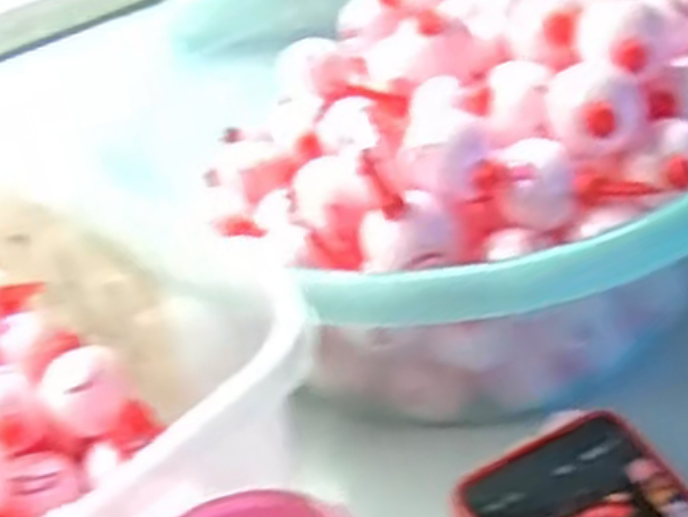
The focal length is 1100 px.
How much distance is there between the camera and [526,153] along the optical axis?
412mm

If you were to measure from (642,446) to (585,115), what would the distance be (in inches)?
4.82

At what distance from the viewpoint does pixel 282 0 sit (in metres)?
0.749

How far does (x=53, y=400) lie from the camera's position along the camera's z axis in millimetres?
438

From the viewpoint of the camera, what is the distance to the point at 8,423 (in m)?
0.435

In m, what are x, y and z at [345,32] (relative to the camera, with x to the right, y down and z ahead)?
(0.002, -0.117, 0.592)

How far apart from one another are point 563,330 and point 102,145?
0.450m

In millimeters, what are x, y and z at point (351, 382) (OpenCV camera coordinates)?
(4, 52, 455)

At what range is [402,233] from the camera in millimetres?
395

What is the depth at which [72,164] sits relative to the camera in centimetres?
78.5

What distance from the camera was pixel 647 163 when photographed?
0.403 m

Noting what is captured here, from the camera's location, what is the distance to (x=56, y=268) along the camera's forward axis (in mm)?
492

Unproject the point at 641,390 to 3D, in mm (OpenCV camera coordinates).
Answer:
(128, 57, 460)

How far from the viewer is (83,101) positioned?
0.770 meters
